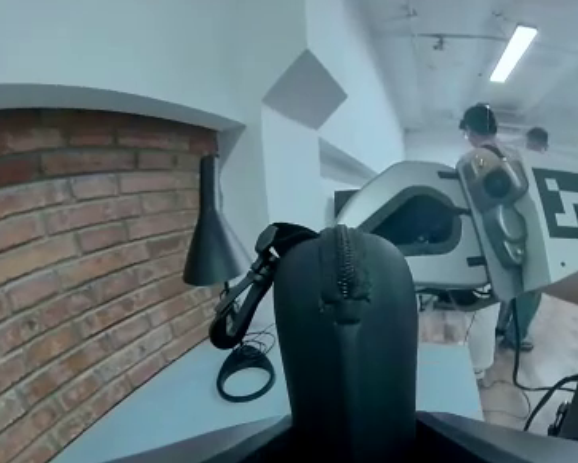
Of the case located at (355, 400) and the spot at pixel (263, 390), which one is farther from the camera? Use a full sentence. Given the spot at pixel (263, 390) and the case located at (355, 400), the farther one from the lens is the spot at pixel (263, 390).
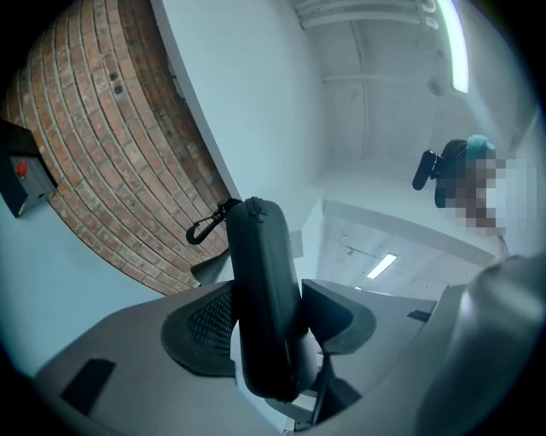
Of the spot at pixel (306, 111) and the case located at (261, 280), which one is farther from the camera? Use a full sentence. Given the case located at (261, 280) and the spot at pixel (306, 111), the farther one from the lens is the spot at pixel (306, 111).
